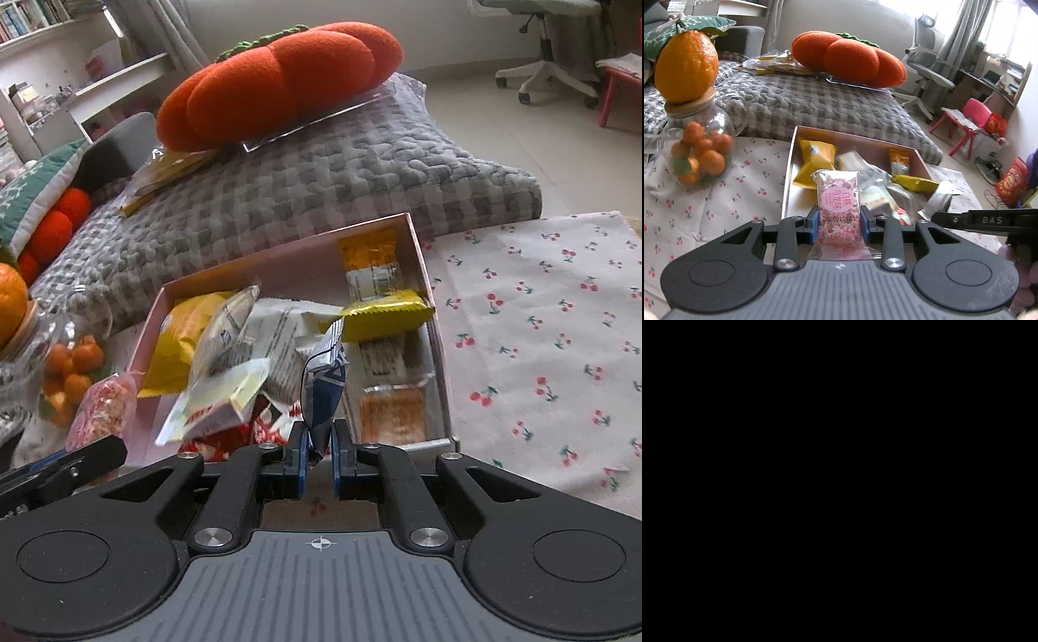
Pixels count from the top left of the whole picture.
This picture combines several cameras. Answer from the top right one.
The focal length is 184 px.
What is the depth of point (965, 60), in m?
1.584
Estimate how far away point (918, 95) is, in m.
1.700
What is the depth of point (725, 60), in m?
0.529
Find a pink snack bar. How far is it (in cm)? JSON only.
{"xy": [839, 204], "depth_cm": 14.0}
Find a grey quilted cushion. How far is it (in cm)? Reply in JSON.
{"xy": [804, 103], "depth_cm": 34.6}
